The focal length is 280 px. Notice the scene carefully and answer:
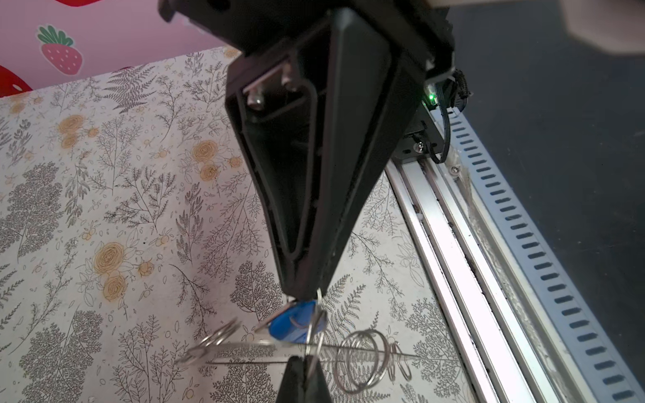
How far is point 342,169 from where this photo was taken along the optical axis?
8.5cm

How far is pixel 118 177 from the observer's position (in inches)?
15.53

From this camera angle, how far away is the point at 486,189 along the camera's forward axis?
0.357m

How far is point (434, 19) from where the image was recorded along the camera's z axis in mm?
107

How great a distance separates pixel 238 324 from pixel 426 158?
30.2 cm

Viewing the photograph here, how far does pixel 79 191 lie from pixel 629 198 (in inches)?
27.90

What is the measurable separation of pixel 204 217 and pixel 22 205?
287 millimetres

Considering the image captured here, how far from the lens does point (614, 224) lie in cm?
33.0

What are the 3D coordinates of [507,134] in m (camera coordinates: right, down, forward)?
(0.249, -0.084, 0.398)

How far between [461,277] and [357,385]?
0.500ft

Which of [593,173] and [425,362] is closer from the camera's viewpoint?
[425,362]

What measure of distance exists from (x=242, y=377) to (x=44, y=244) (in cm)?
32.2

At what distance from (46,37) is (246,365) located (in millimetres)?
673

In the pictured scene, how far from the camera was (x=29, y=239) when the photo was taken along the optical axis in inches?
13.85

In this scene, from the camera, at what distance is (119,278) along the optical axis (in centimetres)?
32.0

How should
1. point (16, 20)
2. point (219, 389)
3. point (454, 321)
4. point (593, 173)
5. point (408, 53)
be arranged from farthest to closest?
1. point (16, 20)
2. point (593, 173)
3. point (454, 321)
4. point (219, 389)
5. point (408, 53)

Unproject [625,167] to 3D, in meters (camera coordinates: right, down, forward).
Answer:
(0.366, -0.038, 0.364)

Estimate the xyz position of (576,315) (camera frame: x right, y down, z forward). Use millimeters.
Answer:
(247, 105, 285)

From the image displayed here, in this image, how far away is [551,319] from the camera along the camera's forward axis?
0.284 metres

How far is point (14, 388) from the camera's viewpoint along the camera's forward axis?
0.265 m

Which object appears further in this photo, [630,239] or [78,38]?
[78,38]

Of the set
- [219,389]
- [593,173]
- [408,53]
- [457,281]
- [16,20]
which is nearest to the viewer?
[408,53]

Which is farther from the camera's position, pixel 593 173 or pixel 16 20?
pixel 16 20
